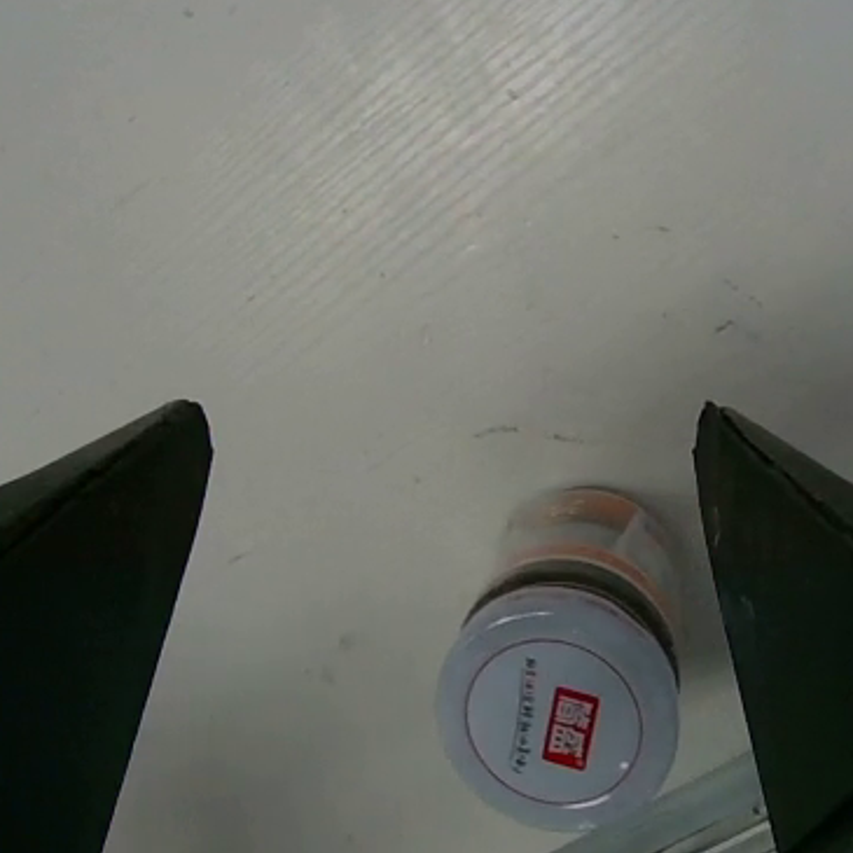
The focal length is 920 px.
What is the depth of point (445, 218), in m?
0.311
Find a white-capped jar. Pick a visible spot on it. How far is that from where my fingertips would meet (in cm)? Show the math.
Where the fingertips would meet: at (450, 426), depth ≈ 14.9 cm
White-capped jar: at (559, 718), depth ≈ 22.5 cm
Ahead = object depth - fingertip depth = 22.5 - 14.9 = 7.6 cm
Right of the fingertips ≈ 2.4 cm
Down from the fingertips ≈ 8.1 cm
Distance = sqrt(ahead^2 + right^2 + down^2) = sqrt(7.6^2 + 2.4^2 + 8.1^2) = 11.4 cm
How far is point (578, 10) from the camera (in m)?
0.293
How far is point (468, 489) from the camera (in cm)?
32.2
